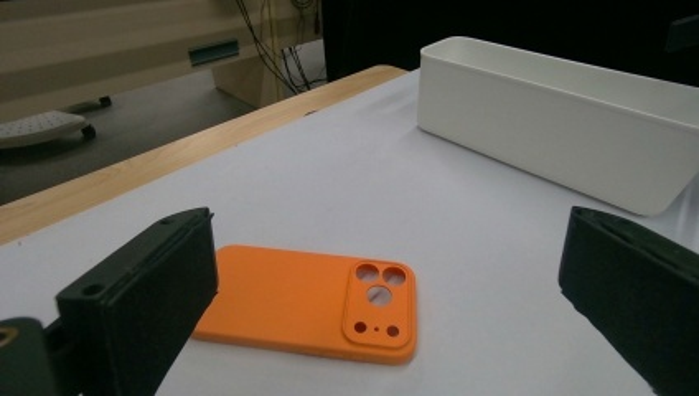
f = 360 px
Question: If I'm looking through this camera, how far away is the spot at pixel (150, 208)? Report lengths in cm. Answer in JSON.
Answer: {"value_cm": 32.5}

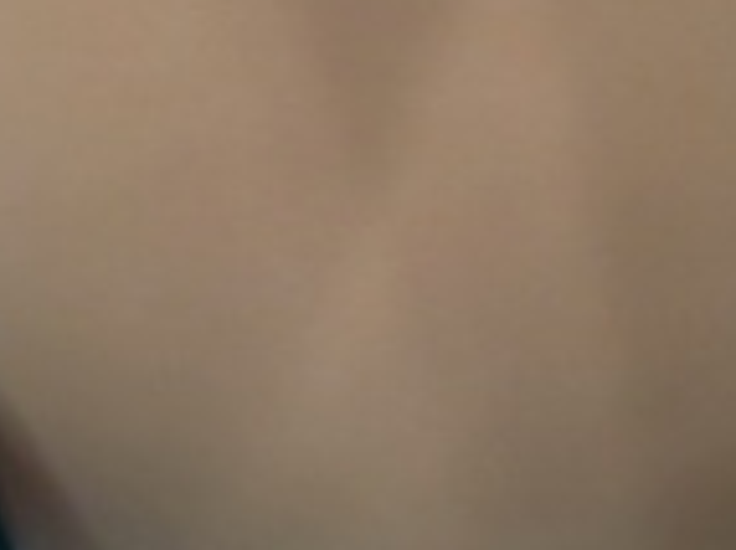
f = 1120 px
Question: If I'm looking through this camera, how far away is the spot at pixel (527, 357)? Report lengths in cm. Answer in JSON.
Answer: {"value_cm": 6.2}

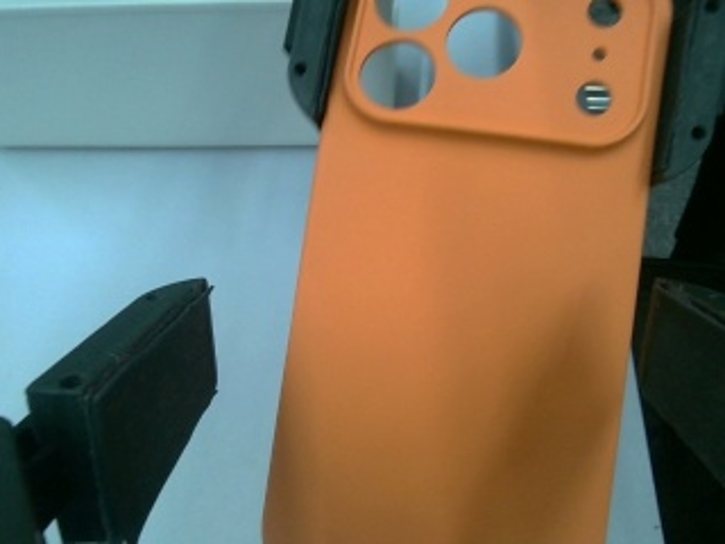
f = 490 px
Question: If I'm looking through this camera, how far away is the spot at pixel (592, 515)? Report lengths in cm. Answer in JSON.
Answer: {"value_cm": 9.3}

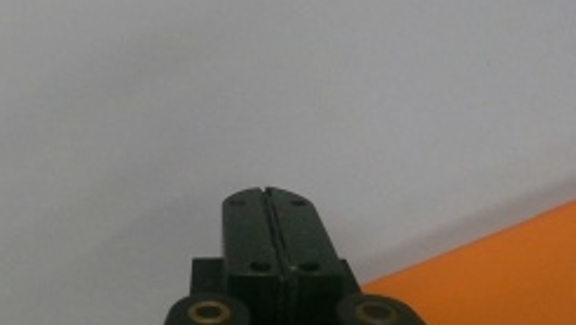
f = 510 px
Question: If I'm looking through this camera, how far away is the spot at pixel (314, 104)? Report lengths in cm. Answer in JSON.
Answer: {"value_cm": 14.0}

